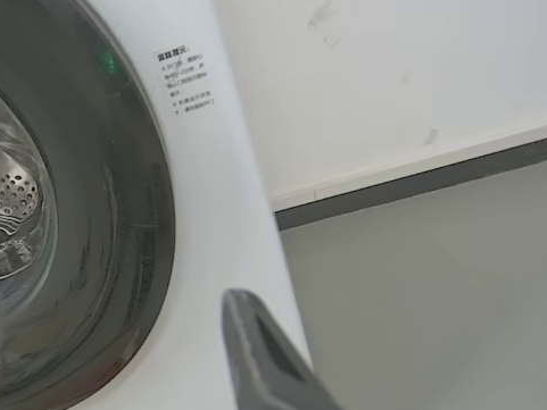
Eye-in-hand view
Input: Quick one: depth of the surface at (x=124, y=284)?
[a] 17 inches [b] 74 inches [c] 36 inches [d] 8 inches
Output: a
Input: Give me the depth of the surface at (x=246, y=240).
[a] 19 inches [b] 13 inches [c] 9 inches
Output: a
Input: What is the depth value of the surface at (x=444, y=148)?
[a] 5 inches [b] 10 inches [c] 21 inches [d] 45 inches
Output: d
Input: Next, the distance between the surface at (x=31, y=116) and the surface at (x=386, y=99).
[a] 31 inches [b] 21 inches
Output: a
Input: How much extra depth does the surface at (x=288, y=157) have over the surface at (x=56, y=107)?
[a] 15 inches [b] 28 inches
Output: b
